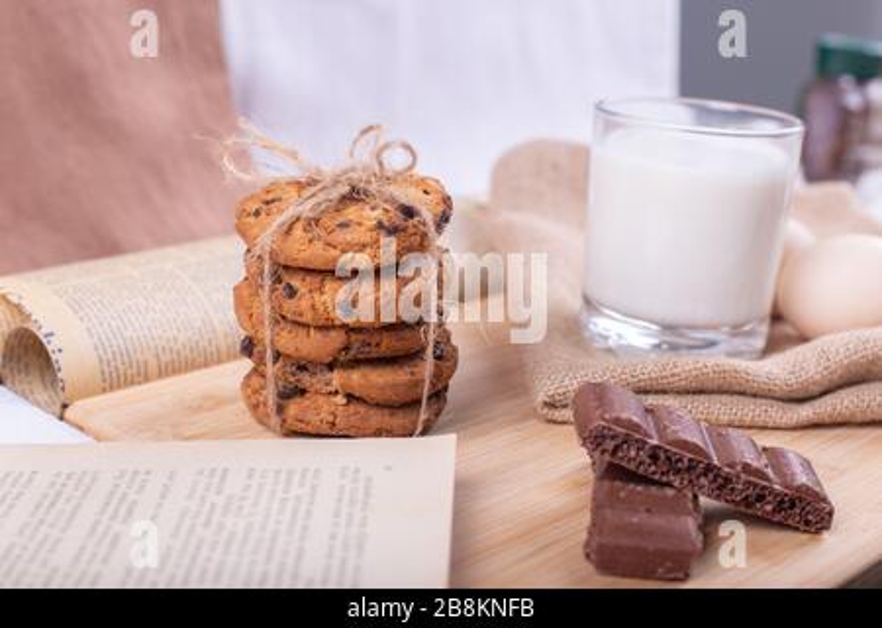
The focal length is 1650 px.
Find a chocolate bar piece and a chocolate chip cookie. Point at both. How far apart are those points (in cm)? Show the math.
Chocolate bar piece: at (700, 458), depth ≈ 46.9 cm
Chocolate chip cookie: at (345, 222), depth ≈ 50.3 cm
Gap in the image plane ≈ 12.4 cm
Depth gap = 50.3 - 46.9 = 3.4 cm
Total distance = √(gap in the image plane² + depth gap²) = √(12.4² + 3.4²) = 12.9 cm
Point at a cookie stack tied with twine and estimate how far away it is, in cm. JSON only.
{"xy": [322, 299], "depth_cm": 50.2}
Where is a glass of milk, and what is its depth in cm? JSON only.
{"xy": [686, 224], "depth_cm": 58.3}
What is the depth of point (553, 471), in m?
0.512
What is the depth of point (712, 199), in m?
0.578
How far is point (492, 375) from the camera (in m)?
0.593
